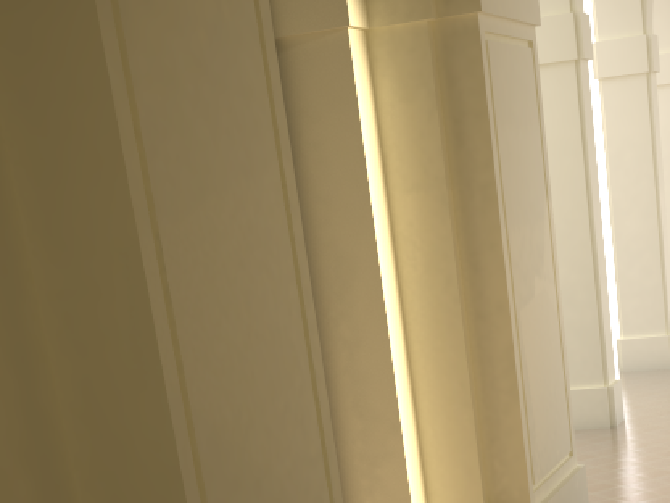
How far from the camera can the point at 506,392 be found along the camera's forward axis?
939 cm

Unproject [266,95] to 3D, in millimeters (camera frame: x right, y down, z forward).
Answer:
(-273, -617, 6284)

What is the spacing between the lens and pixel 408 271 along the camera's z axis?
948 centimetres

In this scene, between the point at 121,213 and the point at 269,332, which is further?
the point at 269,332

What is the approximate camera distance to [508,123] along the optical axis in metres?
9.70

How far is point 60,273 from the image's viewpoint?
530 cm

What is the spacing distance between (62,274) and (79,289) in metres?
0.08

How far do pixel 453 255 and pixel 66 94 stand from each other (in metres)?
4.49

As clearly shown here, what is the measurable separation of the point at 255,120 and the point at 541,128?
472 centimetres

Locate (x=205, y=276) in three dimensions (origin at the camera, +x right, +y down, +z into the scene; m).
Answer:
(-0.49, 0.10, 5.57)

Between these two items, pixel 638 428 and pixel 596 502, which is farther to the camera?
pixel 638 428

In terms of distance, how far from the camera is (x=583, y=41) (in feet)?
46.9

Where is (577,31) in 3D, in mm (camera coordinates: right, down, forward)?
(2332, -2049, 14275)

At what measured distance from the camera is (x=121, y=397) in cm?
526

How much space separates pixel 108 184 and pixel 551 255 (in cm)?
578

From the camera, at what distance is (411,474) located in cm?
934

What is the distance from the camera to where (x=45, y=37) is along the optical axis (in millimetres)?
5221

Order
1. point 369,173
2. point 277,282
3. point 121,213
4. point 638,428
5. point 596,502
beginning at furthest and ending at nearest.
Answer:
point 638,428
point 596,502
point 369,173
point 277,282
point 121,213

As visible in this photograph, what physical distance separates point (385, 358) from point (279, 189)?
3.17 metres

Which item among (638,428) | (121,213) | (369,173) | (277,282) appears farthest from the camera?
(638,428)

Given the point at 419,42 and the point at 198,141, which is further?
the point at 419,42

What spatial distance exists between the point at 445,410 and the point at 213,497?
167 inches

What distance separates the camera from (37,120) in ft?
17.3
